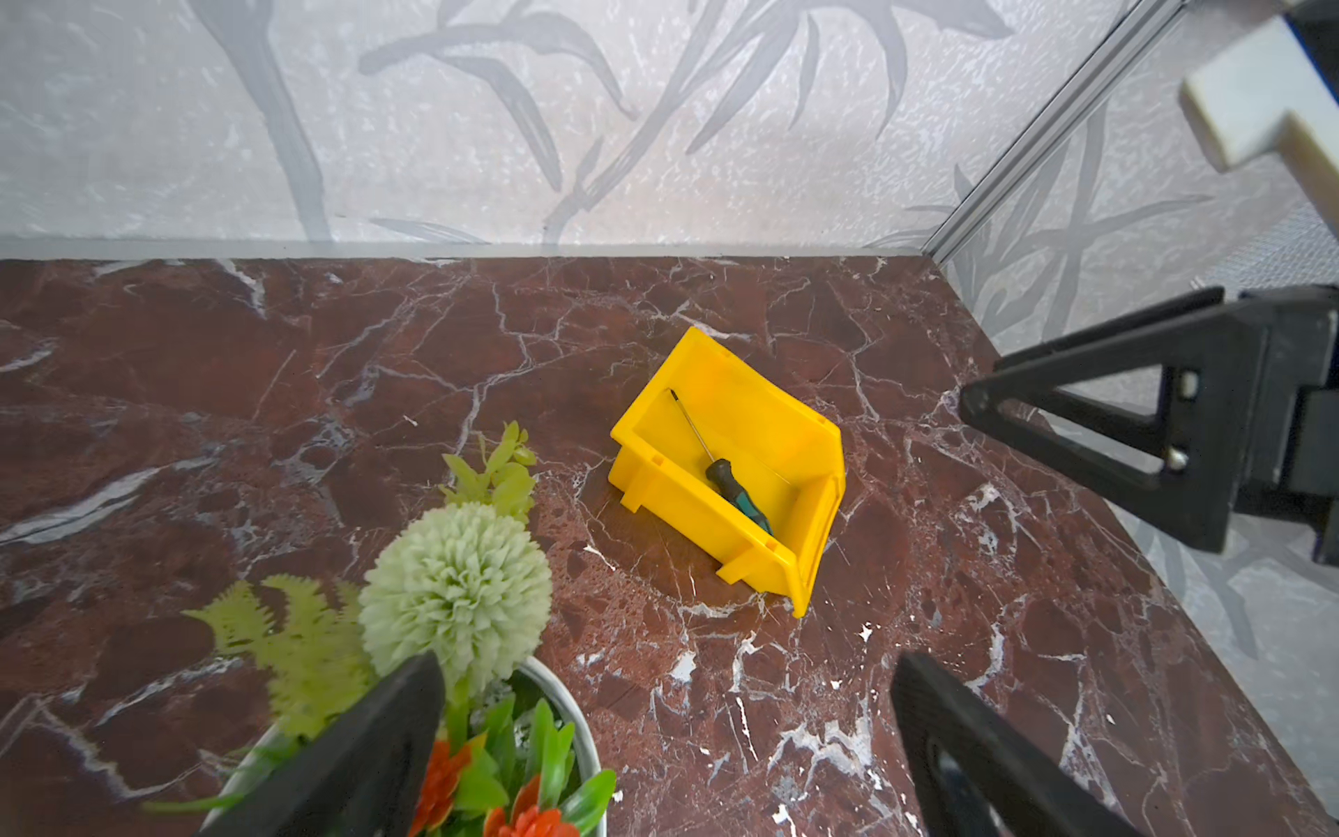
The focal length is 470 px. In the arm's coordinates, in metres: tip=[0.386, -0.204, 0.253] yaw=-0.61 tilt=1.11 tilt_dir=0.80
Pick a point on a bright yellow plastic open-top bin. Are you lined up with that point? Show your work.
Bright yellow plastic open-top bin: at (778, 443)
Where the gripper would land, going straight down: (574, 723)
Offset right in the picture ≈ 0.162 m
Offset up in the picture ≈ 0.197 m
Picture right, in the arm's axes = (cos(yaw), sin(yaw)) = (cos(-0.61), sin(-0.61)) = (0.820, -0.573)
Picture up, in the arm's axes = (-sin(yaw), cos(yaw)) = (0.573, 0.820)
Move = offset right * picture right + offset up * picture up = 0.162 * (0.820, -0.573) + 0.197 * (0.573, 0.820) = (0.246, 0.069) m
New position = tip + move = (0.386, -0.204) + (0.246, 0.069) = (0.632, -0.135) m
Distance to move = sqrt(0.246^2 + 0.069^2) = 0.255 m
Lined up (within 0.02 m)? 0.255 >= 0.02, so no
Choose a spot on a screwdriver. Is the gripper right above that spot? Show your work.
Screwdriver: at (718, 472)
Where the gripper would land, going straight down: (574, 723)
Offset right in the picture ≈ 0.113 m
Offset up in the picture ≈ 0.172 m
Picture right, in the arm's axes = (cos(yaw), sin(yaw)) = (cos(-0.61), sin(-0.61)) = (0.820, -0.573)
Picture up, in the arm's axes = (-sin(yaw), cos(yaw)) = (0.573, 0.820)
Move = offset right * picture right + offset up * picture up = 0.113 * (0.820, -0.573) + 0.172 * (0.573, 0.820) = (0.191, 0.076) m
New position = tip + move = (0.386, -0.204) + (0.191, 0.076) = (0.577, -0.128) m
Distance to move = sqrt(0.191^2 + 0.076^2) = 0.206 m
Lined up (within 0.02 m)? 0.206 >= 0.02, so no
